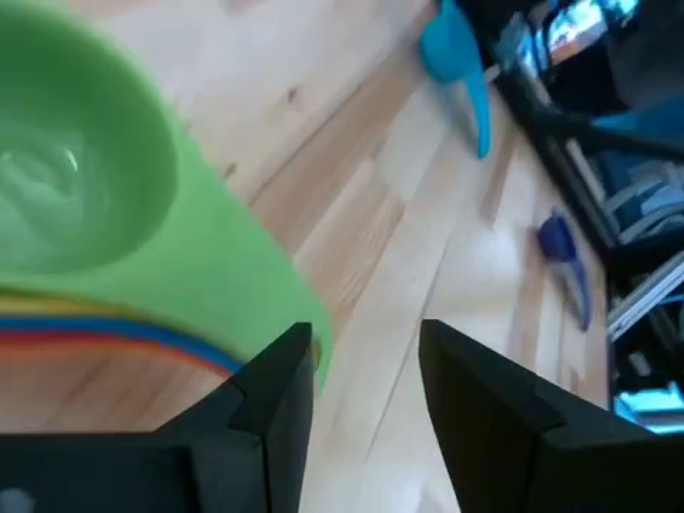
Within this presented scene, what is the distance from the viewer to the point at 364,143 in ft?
0.978

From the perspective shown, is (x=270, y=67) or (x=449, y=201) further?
(x=449, y=201)

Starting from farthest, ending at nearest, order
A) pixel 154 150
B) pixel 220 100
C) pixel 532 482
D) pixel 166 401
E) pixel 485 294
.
pixel 485 294, pixel 220 100, pixel 166 401, pixel 154 150, pixel 532 482

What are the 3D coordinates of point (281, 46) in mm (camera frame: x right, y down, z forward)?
(-35, -121, 266)

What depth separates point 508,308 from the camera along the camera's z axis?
37.6 centimetres

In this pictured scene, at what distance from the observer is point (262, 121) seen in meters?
0.235

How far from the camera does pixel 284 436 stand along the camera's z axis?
68 mm

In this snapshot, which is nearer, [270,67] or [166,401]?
[166,401]

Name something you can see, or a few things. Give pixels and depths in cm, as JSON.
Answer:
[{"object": "green cup", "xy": [33, 185], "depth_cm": 12.9}]

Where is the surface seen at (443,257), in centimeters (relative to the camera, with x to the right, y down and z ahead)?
(7.1, 0.1, 32.7)

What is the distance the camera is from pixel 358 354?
235mm

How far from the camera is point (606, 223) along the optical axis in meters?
0.618

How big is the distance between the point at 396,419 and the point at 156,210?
6.81 inches

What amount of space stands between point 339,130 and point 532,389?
236mm

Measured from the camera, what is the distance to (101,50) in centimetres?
11.3

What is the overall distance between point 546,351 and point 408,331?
198mm

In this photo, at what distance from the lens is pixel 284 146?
242 mm

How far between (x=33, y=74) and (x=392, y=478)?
21.8 centimetres
